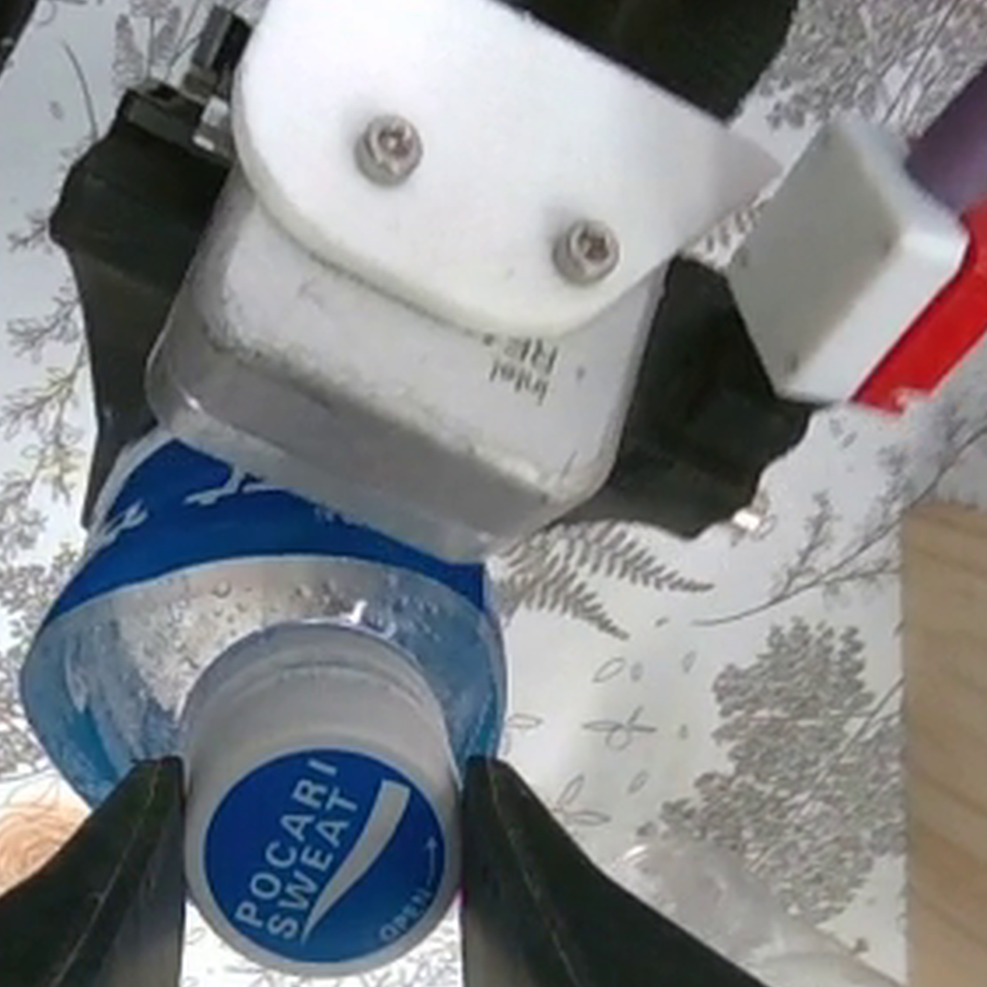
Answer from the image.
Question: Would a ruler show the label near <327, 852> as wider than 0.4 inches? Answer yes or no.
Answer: yes

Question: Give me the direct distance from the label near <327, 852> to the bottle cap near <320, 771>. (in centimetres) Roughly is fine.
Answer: approx. 1 centimetre

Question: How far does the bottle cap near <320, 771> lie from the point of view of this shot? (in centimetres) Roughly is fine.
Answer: approx. 13 centimetres

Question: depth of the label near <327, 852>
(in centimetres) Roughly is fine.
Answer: approx. 14 centimetres

